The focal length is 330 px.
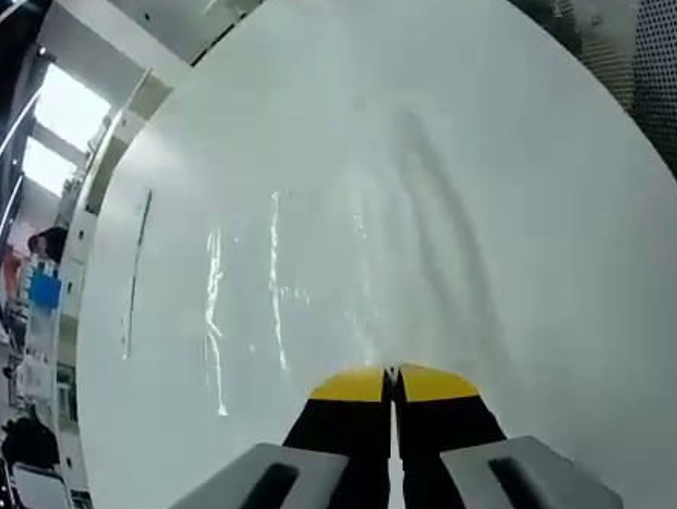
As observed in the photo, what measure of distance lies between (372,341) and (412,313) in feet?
0.091

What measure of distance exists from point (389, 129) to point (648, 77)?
186 millimetres

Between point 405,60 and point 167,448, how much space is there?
0.457 metres

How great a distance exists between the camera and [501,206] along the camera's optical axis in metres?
0.151

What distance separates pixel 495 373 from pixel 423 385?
0.062 meters

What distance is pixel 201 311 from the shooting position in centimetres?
29.0

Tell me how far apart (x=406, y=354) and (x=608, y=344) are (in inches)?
3.96

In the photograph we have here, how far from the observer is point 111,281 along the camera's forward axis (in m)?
0.567

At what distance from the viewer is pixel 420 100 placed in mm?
206

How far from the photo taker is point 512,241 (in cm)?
14.3

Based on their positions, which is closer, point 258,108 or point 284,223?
point 284,223

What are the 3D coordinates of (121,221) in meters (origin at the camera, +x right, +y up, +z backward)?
(-0.516, 0.058, -0.639)

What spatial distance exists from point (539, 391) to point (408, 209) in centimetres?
12.4

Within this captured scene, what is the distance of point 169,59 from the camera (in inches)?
122.92

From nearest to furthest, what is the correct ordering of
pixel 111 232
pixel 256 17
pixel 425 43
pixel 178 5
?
pixel 425 43 < pixel 256 17 < pixel 111 232 < pixel 178 5

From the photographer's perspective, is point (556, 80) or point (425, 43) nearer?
point (556, 80)

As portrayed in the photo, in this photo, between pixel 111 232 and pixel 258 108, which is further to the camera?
pixel 111 232

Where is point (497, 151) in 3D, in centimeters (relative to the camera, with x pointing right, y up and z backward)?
(8.9, 5.7, -16.1)

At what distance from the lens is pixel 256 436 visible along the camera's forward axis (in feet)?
0.676

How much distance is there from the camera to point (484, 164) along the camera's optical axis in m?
0.163

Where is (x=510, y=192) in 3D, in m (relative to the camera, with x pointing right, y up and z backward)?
(0.089, 0.031, -0.150)

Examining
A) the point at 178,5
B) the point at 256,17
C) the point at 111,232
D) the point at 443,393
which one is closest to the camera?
the point at 443,393

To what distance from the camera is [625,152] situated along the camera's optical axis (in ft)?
0.365
